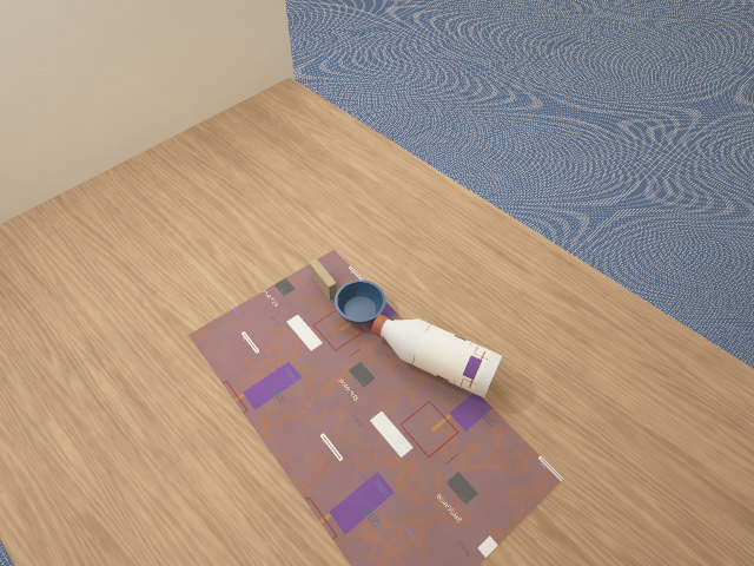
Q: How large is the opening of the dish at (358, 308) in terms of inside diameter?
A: Around 67 mm.
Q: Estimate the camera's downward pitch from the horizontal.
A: Around 53°.
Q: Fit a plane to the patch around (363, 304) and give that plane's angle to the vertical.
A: Around 90°.
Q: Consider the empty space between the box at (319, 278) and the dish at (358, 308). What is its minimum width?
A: Around 6 mm.
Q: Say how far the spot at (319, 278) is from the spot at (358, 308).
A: Around 74 mm.
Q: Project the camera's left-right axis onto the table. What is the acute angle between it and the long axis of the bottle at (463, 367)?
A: Around 28°.
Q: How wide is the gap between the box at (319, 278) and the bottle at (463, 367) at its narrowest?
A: Around 86 mm.
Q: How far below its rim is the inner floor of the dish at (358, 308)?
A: Around 23 mm.
